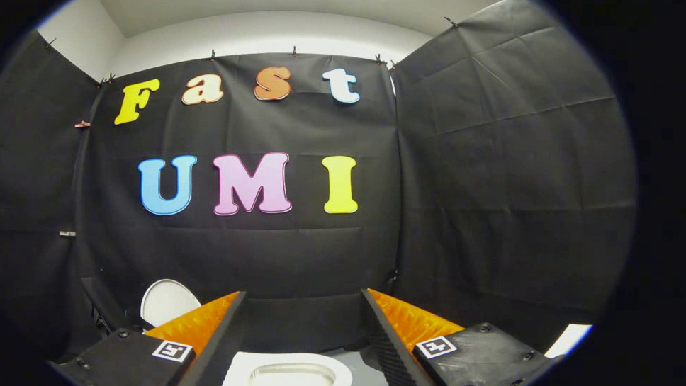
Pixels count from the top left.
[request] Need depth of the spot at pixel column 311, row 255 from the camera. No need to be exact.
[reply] About 102 cm.
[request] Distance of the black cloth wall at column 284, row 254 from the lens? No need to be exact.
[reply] Somewhere near 99 cm.
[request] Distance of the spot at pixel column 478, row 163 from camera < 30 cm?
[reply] no
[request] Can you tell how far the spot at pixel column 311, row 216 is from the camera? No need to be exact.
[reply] Roughly 103 cm from the viewpoint.
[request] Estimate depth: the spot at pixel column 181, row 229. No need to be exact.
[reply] 84 cm from the camera.
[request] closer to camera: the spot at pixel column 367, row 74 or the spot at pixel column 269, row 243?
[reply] Should be the spot at pixel column 269, row 243.
